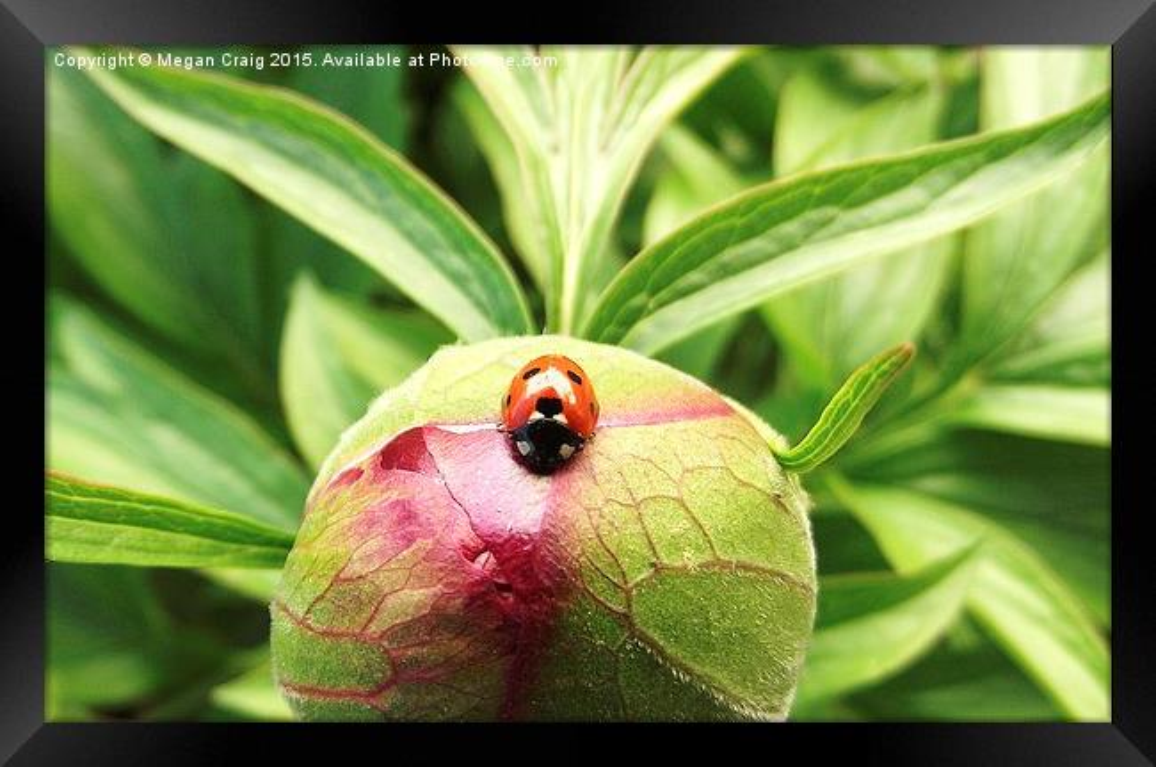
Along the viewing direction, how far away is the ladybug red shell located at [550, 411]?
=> 0.109 metres
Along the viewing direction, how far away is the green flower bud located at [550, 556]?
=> 0.111 metres
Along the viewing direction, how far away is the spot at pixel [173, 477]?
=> 0.171 metres
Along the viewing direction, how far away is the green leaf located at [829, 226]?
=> 0.133 metres
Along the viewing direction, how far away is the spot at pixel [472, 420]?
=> 0.116 metres
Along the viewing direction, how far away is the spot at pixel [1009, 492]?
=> 0.186 metres
